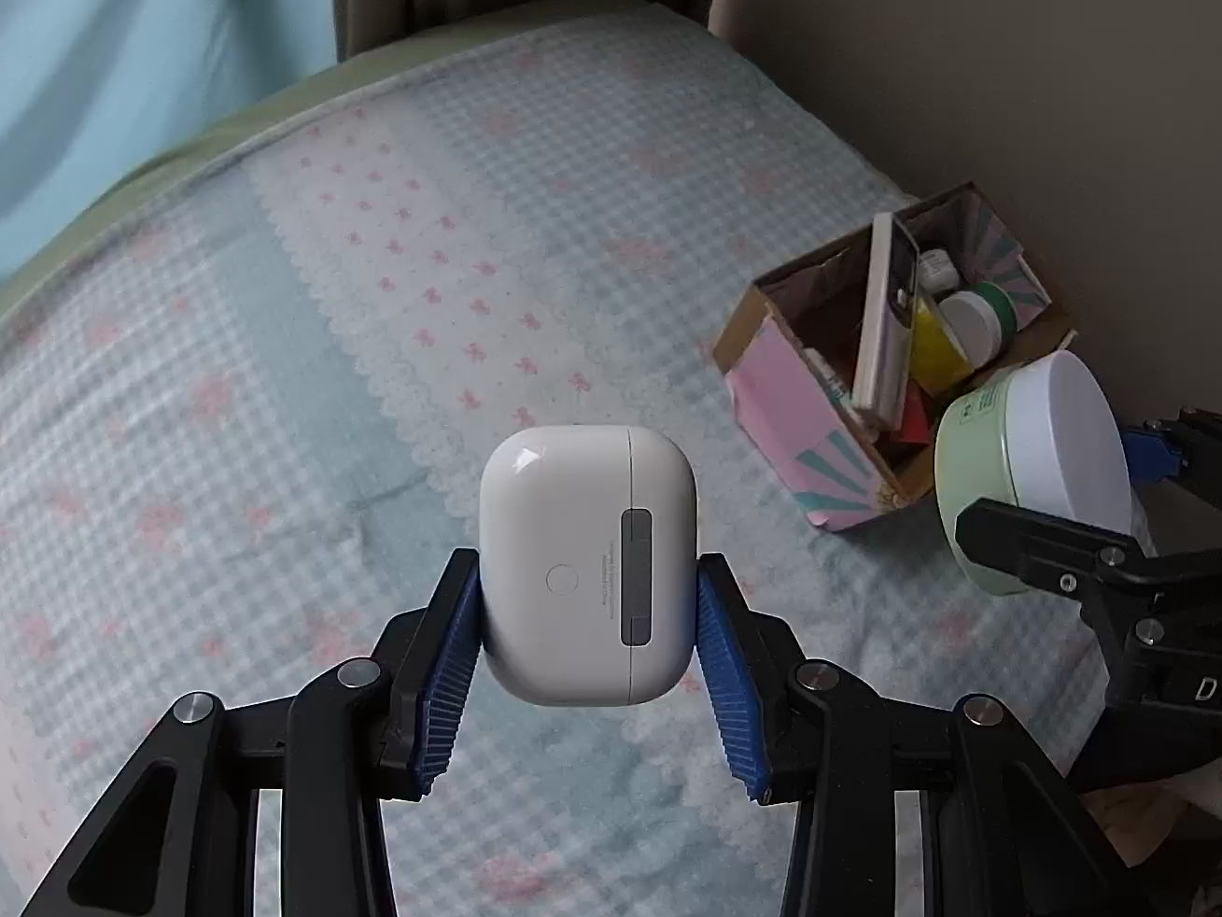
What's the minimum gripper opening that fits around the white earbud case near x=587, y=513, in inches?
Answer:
About 1.6 inches.
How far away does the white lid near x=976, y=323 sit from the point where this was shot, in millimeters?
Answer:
About 415 millimeters.
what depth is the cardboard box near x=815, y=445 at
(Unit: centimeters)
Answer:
About 36.1 centimeters.
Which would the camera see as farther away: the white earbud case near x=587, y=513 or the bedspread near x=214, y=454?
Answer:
The bedspread.
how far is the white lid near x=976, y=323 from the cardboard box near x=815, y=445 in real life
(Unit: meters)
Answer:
About 0.218 meters.
